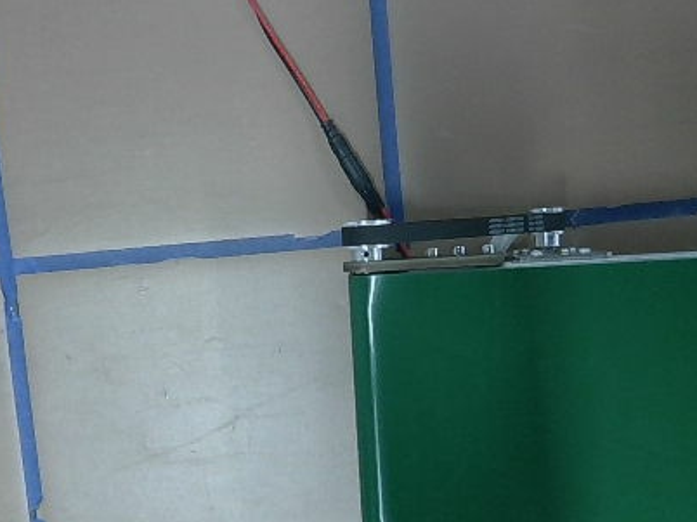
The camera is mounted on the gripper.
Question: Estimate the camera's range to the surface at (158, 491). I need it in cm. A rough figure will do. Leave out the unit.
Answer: 49

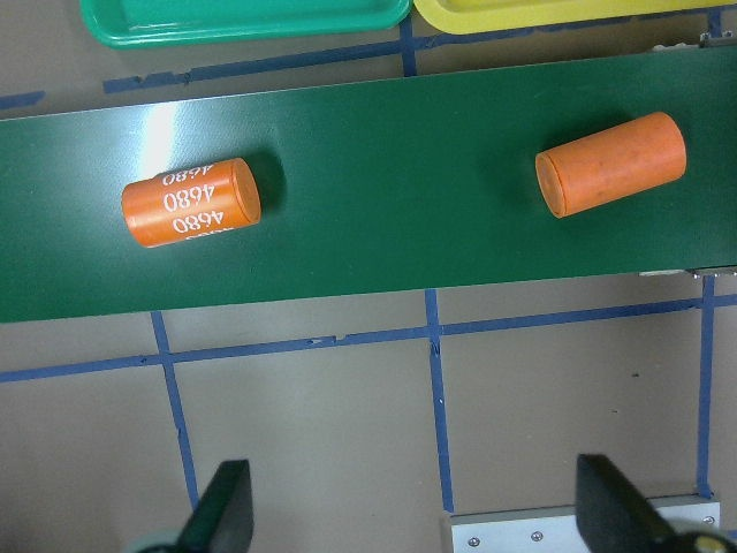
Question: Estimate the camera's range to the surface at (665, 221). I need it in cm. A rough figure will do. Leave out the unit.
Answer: 38

